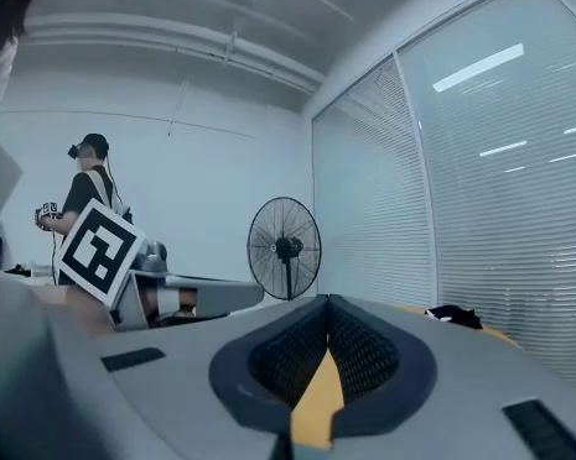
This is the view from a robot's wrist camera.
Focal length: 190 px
Assess if point (279, 235) is at a larger distance from the camera than point (223, 312).
(1) Yes
(2) No
(1) Yes
Has point (271, 36) got more than 3 m of space between it and the camera?
(1) Yes
(2) No
(2) No
So how far away from us is point (192, 119) in this picture?
(1) 1.55 m
(2) 3.01 m
(1) 1.55 m
Estimate how far from the lens point (338, 195) is.
(1) 1.40 m
(2) 0.69 m
(3) 0.34 m
(1) 1.40 m
Compute the depth of point (245, 277) in camera coordinates.
(1) 0.82 m
(2) 1.64 m
(3) 3.27 m
(4) 6.54 m
(2) 1.64 m
Find the depth of point (333, 288).
(1) 2.18 m
(2) 1.46 m
(2) 1.46 m
